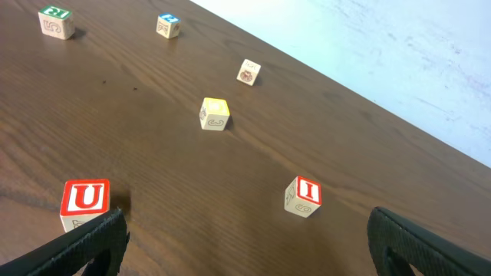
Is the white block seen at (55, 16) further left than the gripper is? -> yes
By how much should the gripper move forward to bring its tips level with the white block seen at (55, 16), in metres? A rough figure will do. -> 0.29 metres
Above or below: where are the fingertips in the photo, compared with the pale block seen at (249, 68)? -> below
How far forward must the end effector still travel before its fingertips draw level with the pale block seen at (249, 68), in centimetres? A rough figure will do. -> 36 centimetres
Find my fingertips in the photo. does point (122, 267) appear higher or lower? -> lower
